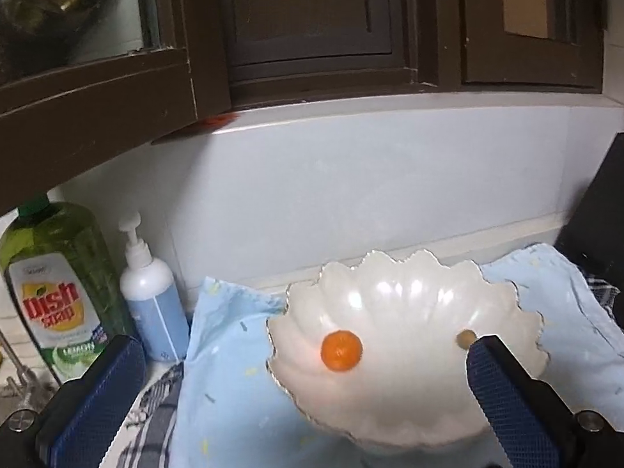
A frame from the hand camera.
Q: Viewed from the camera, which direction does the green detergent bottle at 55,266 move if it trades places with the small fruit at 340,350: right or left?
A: right
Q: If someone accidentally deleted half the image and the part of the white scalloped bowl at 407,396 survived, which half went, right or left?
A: left
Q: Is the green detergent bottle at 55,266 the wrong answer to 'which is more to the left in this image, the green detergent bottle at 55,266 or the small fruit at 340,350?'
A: no
